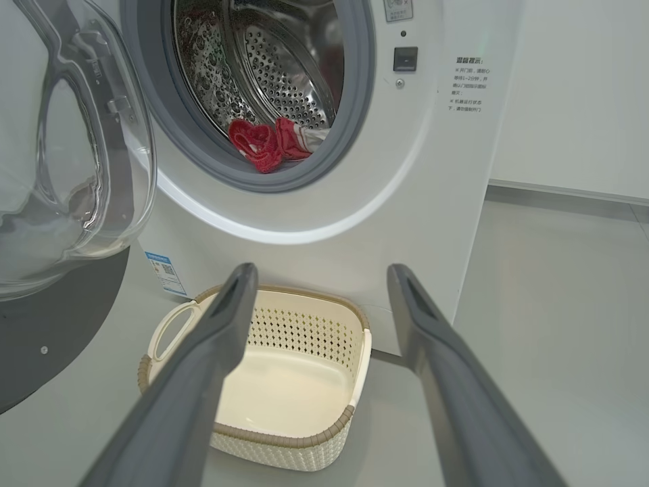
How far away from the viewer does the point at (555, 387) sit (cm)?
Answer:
Maybe 50.2 cm.
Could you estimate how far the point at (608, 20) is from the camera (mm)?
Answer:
Depth: 615 mm.
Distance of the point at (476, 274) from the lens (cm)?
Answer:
It's roughly 70.2 cm from the lens.
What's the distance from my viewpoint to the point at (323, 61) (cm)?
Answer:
Approximately 63.1 cm.
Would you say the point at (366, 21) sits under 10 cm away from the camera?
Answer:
Nope.
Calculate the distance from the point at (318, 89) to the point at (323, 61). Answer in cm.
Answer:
They're about 5.2 cm apart.
